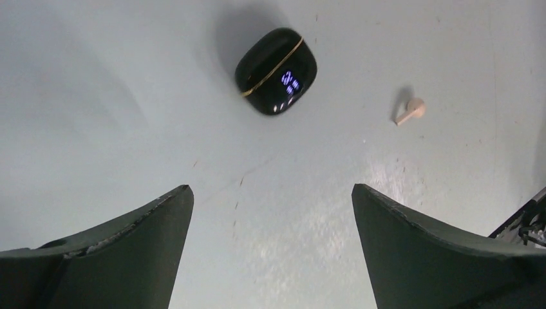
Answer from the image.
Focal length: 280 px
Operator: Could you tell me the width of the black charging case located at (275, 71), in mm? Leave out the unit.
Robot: 50
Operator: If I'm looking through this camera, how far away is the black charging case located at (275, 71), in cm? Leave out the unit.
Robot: 16.5
